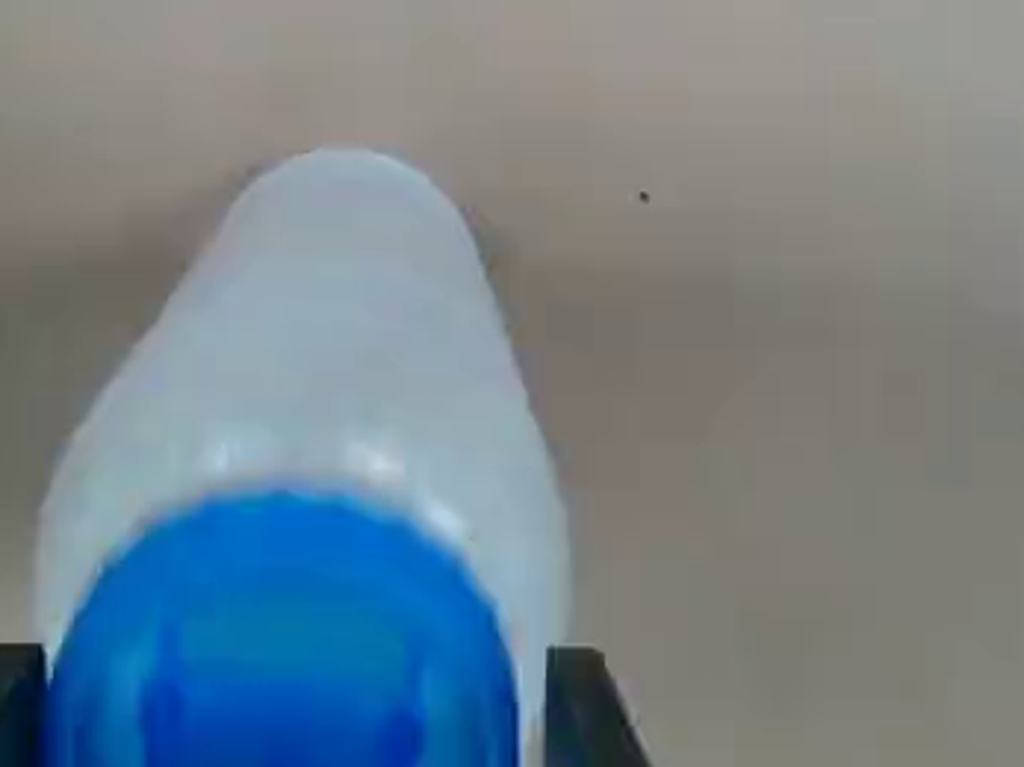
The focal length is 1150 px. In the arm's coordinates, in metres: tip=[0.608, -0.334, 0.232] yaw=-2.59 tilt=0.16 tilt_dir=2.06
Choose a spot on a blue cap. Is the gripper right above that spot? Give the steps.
Blue cap: at (284, 730)
Where the gripper would land: (301, 688)
Error right in the picture ≈ 0.001 m
Error up in the picture ≈ 0.017 m (measured in the arm's xy plane; from this camera angle, the point appears below the landing spot)
Picture right, in the arm's axes = (cos(yaw), sin(yaw)) = (cos(-2.59), sin(-2.59)) = (-0.852, -0.524)
Picture up, in the arm's axes = (-sin(yaw), cos(yaw)) = (0.524, -0.852)
Move = error right · picture right + error up · picture up = 0.001 · (-0.852, -0.524) + 0.017 · (0.524, -0.852) = (0.008, -0.015) m
Target = tip + move = (0.608, -0.334) + (0.008, -0.015) = (0.616, -0.349) m
Length of the move = √(0.008² + (-0.015)²) = 0.017 m
Lined up (within 0.02 m)? 0.017 < 0.02, so yes
